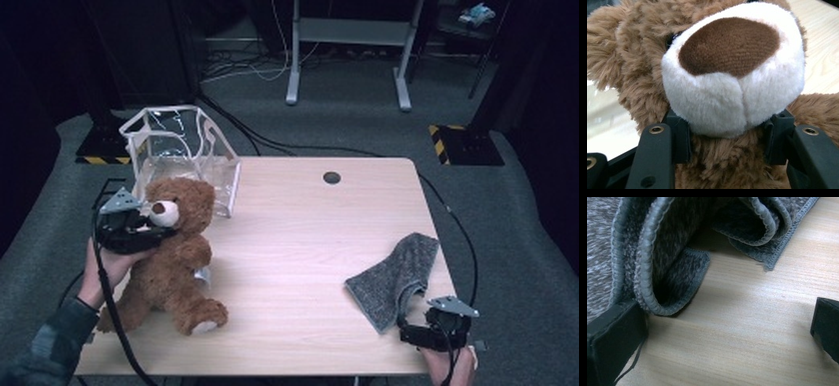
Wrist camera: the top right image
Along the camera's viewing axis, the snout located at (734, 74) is 7.0 centimetres out.
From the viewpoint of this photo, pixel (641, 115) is 10.1 centimetres away.
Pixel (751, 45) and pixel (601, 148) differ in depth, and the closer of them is pixel (751, 45).
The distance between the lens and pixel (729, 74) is 7.1 centimetres.
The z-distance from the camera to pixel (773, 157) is 8.2 centimetres.
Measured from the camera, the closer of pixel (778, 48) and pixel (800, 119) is pixel (778, 48).
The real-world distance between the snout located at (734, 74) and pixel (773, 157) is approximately 4.5 centimetres.
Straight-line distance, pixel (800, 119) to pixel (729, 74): 6.2 centimetres.
